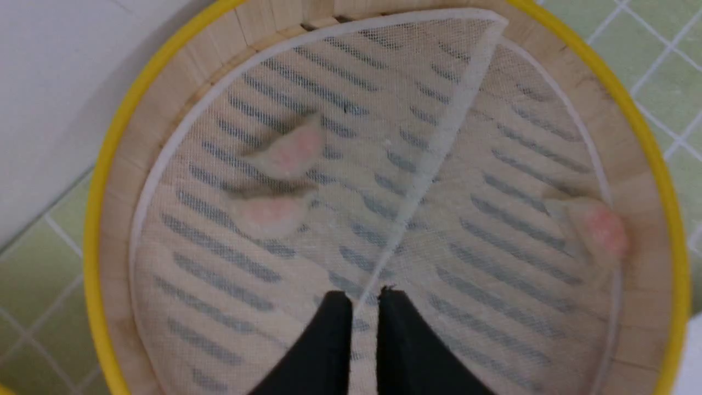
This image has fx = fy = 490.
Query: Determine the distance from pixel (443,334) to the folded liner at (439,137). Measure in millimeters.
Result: 102
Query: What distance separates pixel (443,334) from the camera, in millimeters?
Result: 246
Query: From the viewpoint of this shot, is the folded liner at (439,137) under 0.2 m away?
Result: No
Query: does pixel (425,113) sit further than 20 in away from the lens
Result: No
